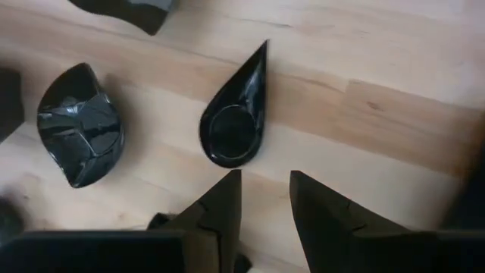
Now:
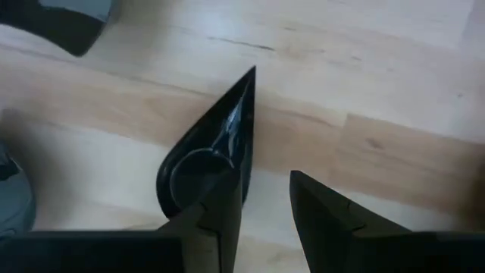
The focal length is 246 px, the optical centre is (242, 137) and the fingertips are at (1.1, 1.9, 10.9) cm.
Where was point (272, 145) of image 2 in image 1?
[284, 104]
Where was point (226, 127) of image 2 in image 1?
[246, 89]
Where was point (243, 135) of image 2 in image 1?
[260, 93]
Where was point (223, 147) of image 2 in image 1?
[245, 104]
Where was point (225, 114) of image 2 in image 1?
[245, 79]
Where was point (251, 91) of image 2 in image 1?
[264, 60]
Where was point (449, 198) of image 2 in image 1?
[441, 157]
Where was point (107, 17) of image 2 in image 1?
[170, 6]
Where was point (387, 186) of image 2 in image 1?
[384, 144]
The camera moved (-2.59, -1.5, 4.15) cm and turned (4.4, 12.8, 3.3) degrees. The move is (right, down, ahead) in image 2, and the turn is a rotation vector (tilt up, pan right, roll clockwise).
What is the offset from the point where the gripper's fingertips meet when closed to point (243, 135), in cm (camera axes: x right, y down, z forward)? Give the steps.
Same point in image 1: (260, 93)
Lens distortion: small
With the camera's turn undone = (260, 93) rotated by (-4.4, -12.8, -3.3) degrees = (203, 113)
Shift in x = 203 − 243 = -40 px
Pixels from centre = 203 − 242 = -39 px
Depth = (focal length × move right − pixels from centre × move ahead) / shift = (246 × (-2.59) − (-39) × 4.15) / (-40) = (-637.14 − (-161.85)) / (-40) = -475.29 / (-40) = 11.9 cm
Right of the camera = (x − centre x) × depth / focal length = (243 − 242) × 11.9 / 246 = 0.0 cm
Down from the camera = (y − centre y) × depth / focal length = (135 − 137) × 11.9 / 246 = -0.1 cm
From the fingertips = (right, down, depth) − fingertips = (0.0, -0.1, 11.9) − (1.1, 1.9, 10.9) = (-1.1, -2.0, 1.0) cm
Between the fingers? no
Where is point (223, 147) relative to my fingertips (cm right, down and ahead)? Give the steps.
Same point in image 1: (245, 104)
Lens distortion: small
With the camera's turn undone = (245, 104) rotated by (-4.4, -12.8, -3.3) degrees = (188, 124)
Shift in x = 188 − 223 = -35 px
Pixels from centre = 188 − 242 = -54 px
Depth = (focal length × move right − pixels from centre × move ahead) / shift = (246 × (-2.59) − (-54) × 4.15) / (-35) = (-637.14 − (-224.1)) / (-35) = -413.04 / (-35) = 11.8 cm
Right of the camera = (x − centre x) × depth / focal length = (223 − 242) × 11.8 / 246 = -0.9 cm
Down from the camera = (y − centre y) × depth / focal length = (147 − 137) × 11.8 / 246 = 0.5 cm
From the fingertips = (right, down, depth) − fingertips = (-0.9, 0.5, 11.8) − (1.1, 1.9, 10.9) = (-2.0, -1.4, 0.9) cm
Between the fingers? maybe
